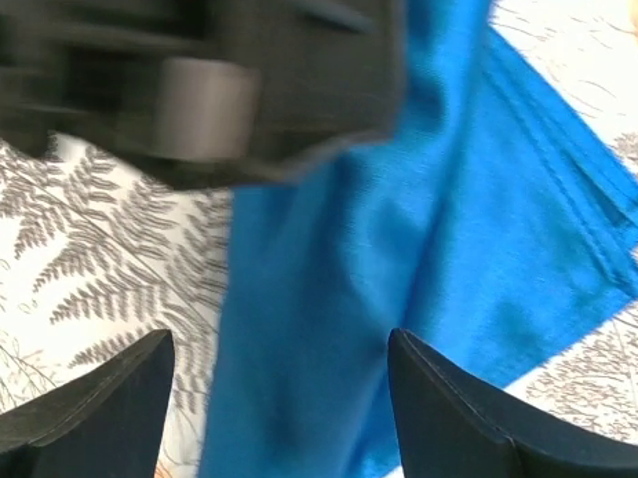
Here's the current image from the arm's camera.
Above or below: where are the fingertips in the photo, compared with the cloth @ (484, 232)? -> below
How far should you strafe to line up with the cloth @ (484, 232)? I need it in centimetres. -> right: 6.1
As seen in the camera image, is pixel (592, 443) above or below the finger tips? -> below
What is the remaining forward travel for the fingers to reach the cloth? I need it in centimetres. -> 3.2
